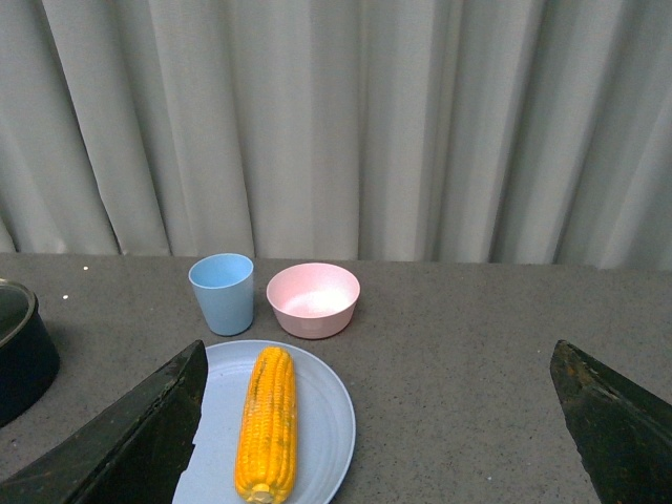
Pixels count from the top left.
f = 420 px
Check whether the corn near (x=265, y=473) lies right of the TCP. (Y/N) N
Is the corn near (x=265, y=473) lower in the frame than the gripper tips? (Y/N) Y
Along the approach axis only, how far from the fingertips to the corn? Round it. approximately 0.12 m
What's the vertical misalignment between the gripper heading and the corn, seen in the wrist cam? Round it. 0.24 m down
